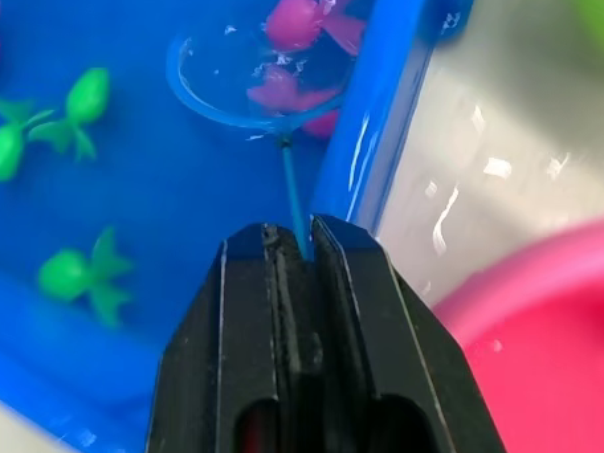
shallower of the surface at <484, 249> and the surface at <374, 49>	the surface at <374, 49>
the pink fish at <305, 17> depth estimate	0.178 metres
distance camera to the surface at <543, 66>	0.187 metres
